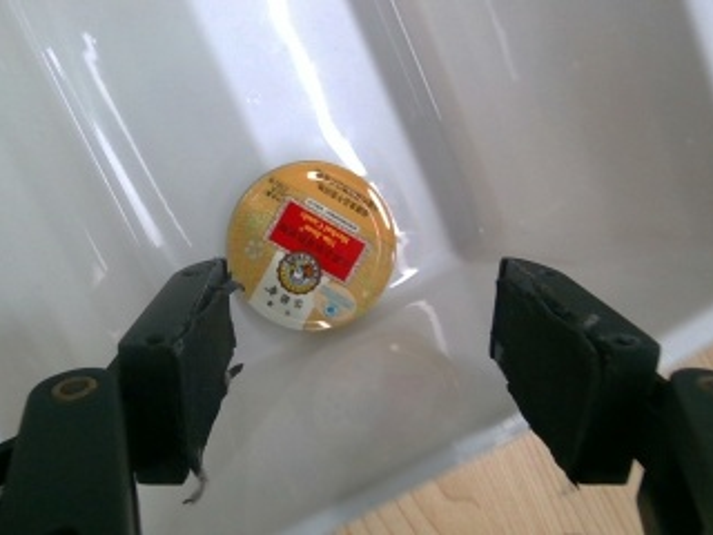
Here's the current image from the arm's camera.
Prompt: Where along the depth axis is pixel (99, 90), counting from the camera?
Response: The depth is 0.199 m.

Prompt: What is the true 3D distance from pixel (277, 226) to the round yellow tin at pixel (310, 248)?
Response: ~0.017 m

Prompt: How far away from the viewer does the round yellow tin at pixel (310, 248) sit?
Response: 0.207 m from the camera.

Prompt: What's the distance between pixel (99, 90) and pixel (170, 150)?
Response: roughly 0.038 m

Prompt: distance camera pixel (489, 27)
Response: Somewhere near 0.210 m.

